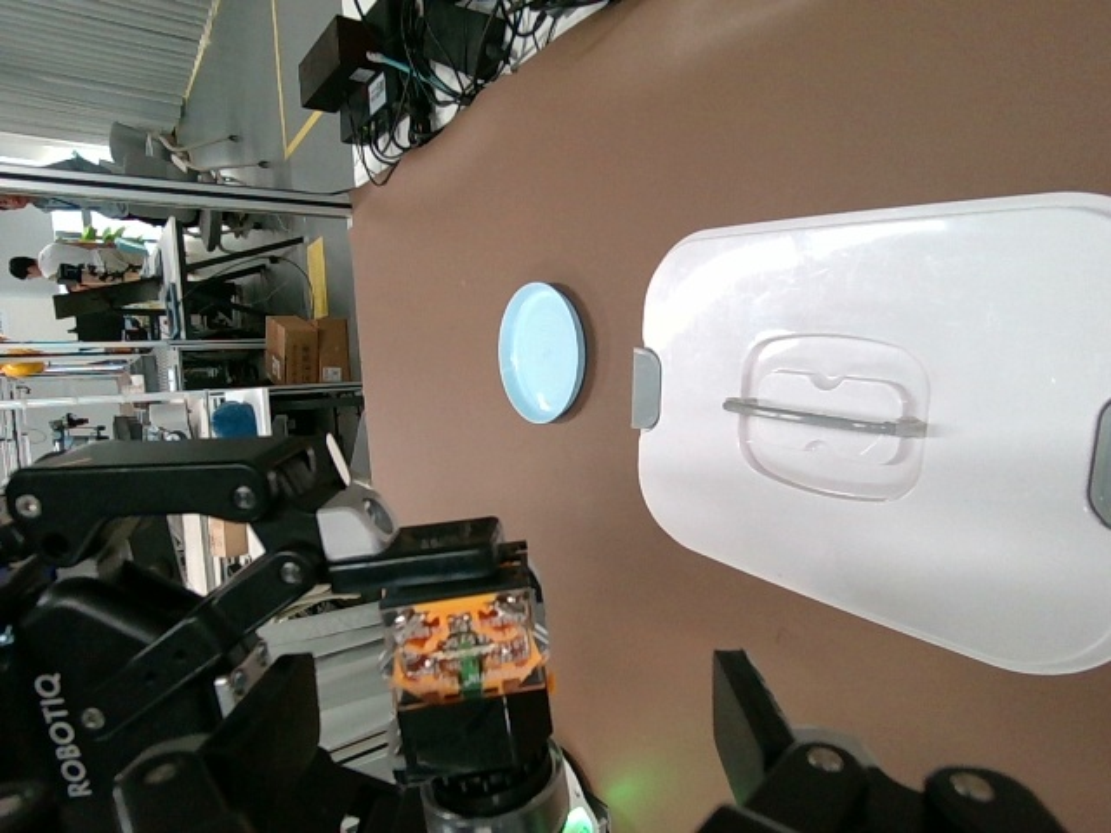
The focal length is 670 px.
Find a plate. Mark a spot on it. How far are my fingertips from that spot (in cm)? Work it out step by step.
Where the fingertips would meet: at (515, 663), depth: about 16.4 cm
Plate: at (542, 346), depth: about 89.0 cm
Forward = object depth - fingertip depth = 89.0 - 16.4 = 72.6 cm
Right of the fingertips: about -1.2 cm
Down from the fingertips: about -15.6 cm
Straight-line distance = sqrt(forward^2 + right^2 + down^2) = sqrt(72.6^2 + (-1.2)^2 + (-15.6)^2) = 74.3 cm
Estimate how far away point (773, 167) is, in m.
0.598
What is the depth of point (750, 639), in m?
0.662
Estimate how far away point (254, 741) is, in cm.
11.8
